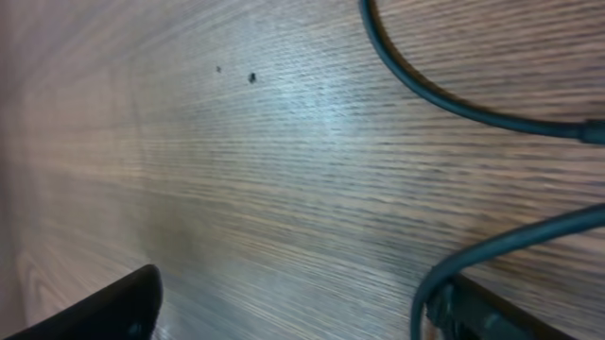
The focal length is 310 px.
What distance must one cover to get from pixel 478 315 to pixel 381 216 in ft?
0.182

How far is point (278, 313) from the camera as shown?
169 mm

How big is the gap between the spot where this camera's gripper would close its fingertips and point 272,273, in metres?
0.078

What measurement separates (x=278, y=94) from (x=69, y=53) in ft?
0.956

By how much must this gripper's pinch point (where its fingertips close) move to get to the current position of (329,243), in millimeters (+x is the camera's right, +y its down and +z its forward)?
(14, 0, 47)

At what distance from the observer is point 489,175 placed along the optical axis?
0.326 ft

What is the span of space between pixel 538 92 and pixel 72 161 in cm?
42.2

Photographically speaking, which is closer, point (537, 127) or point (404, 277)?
point (537, 127)

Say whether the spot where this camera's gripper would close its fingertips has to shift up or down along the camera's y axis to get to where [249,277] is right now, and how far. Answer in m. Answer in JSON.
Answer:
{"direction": "down", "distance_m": 0.029}

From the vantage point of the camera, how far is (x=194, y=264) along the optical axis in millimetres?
216

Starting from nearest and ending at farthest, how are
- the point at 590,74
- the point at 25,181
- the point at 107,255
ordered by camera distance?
the point at 590,74, the point at 107,255, the point at 25,181

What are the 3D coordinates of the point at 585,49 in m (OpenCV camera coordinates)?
(0.077, -0.032, 0.082)

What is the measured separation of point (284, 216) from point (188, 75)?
0.110m

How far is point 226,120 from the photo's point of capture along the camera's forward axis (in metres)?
0.175

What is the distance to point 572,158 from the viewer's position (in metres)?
0.087

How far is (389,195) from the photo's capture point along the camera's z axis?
12.1 centimetres

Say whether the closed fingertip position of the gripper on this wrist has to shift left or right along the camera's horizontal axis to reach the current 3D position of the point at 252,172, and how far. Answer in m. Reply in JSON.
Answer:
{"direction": "left", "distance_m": 0.025}

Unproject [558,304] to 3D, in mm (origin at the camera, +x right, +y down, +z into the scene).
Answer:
(79, 41, 93)

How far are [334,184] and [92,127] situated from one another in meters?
0.278

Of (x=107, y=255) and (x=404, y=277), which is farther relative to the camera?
(x=107, y=255)

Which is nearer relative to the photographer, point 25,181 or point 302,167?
point 302,167

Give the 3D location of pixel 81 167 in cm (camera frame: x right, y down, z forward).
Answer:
(-23.8, -0.1, 33.2)

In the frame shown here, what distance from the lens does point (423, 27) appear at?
0.348ft

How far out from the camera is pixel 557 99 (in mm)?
87

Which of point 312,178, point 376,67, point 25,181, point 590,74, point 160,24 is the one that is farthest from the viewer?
point 25,181

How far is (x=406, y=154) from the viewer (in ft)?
0.378
